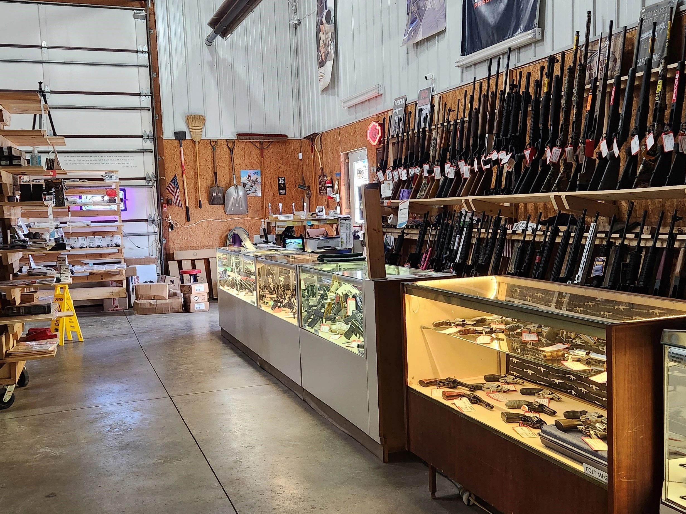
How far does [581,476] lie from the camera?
7.08ft

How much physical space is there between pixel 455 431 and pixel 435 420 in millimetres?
210

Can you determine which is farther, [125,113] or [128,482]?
[125,113]

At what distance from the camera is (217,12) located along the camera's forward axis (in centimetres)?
963

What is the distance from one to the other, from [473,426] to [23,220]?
6069 millimetres

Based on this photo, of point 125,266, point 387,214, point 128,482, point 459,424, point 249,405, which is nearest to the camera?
point 459,424

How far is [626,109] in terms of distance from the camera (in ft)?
11.5

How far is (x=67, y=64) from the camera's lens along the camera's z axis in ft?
34.4

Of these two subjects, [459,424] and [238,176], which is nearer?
[459,424]

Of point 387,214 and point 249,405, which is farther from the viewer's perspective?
point 387,214

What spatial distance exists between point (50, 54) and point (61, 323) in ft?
15.5

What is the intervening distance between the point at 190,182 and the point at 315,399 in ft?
23.3

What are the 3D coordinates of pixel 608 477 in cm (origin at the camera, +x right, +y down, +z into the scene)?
(83, 69, 204)

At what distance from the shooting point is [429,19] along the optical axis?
6744 mm

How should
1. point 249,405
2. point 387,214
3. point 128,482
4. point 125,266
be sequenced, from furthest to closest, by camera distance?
point 125,266, point 387,214, point 249,405, point 128,482

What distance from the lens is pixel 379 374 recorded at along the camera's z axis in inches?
142

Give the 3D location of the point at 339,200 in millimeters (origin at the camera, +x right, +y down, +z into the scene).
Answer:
(-48, -824, 9824)

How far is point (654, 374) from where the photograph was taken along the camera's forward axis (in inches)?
81.8

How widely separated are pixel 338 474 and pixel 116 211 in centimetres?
788

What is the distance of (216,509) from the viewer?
3261 mm

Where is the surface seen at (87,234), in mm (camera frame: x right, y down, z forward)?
(-3808, -340, 10288)

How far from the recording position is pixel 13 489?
3675 mm

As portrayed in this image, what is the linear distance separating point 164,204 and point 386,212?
534 cm
